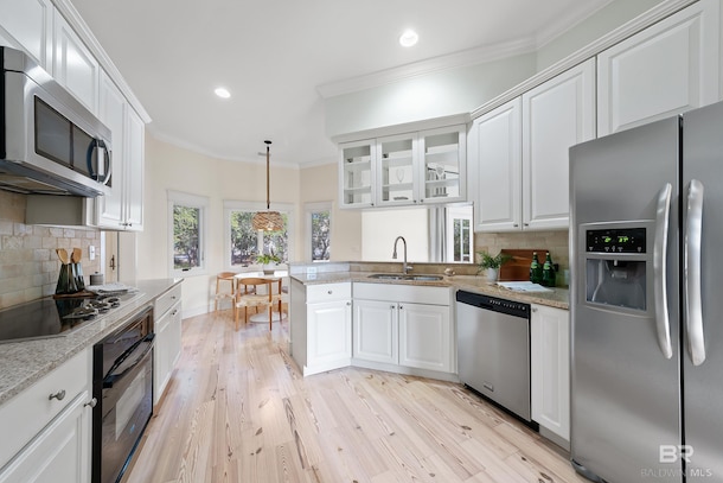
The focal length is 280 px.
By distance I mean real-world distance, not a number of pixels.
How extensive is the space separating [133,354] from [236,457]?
2.67ft

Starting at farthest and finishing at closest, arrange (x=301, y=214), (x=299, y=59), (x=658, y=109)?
(x=301, y=214) → (x=299, y=59) → (x=658, y=109)

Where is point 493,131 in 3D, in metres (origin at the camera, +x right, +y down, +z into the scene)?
(1.08, -0.90, 2.32)

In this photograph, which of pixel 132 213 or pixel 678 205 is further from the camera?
pixel 132 213

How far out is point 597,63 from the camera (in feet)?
5.44

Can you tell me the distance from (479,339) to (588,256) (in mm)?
1045

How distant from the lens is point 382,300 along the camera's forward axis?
8.56 ft

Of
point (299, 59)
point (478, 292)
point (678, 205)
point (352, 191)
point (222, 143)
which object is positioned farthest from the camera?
point (222, 143)

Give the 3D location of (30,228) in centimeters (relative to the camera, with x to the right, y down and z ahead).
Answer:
(-196, -8, 164)

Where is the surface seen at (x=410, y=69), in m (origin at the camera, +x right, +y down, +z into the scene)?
(0.46, -1.63, 2.68)

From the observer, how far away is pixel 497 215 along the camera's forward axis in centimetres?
230

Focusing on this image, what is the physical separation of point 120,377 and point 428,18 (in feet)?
9.57

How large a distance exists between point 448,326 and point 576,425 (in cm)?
104

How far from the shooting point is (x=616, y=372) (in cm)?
131

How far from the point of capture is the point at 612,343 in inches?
52.2

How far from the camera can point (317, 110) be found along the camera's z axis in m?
3.54

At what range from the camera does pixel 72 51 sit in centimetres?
151

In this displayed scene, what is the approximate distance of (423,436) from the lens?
5.83 ft

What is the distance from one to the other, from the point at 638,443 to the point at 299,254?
5.14 metres

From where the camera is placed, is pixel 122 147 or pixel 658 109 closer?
pixel 658 109

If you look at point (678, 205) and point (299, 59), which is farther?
point (299, 59)

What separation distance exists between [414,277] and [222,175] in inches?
161

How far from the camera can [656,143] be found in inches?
47.6
